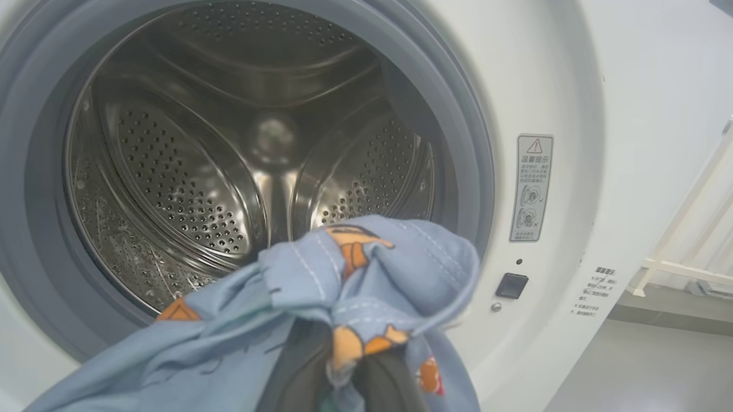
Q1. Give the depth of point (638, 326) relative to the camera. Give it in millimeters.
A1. Point (638, 326) sits about 1318 mm away.

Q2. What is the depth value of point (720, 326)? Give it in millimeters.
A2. I'd say 1353 mm.

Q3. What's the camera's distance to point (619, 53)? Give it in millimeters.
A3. Roughly 213 mm.

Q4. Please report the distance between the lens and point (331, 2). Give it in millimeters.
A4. That's 185 mm.

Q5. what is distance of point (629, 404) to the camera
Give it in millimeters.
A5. Roughly 944 mm.

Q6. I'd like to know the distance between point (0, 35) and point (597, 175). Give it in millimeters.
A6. I'd say 339 mm.

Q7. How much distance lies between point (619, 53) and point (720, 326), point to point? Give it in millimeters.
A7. Just about 1706 mm.

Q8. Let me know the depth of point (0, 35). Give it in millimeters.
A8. That's 163 mm.

